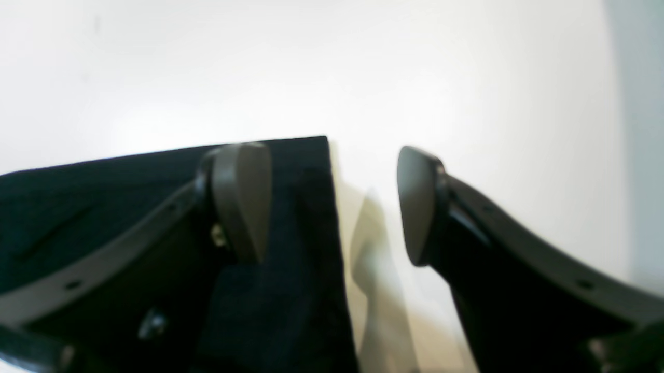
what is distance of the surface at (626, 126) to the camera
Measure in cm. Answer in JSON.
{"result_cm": 14.1}
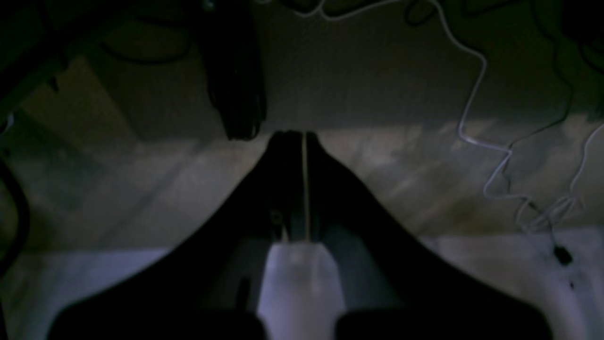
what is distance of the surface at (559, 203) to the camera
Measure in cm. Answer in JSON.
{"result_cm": 105.5}
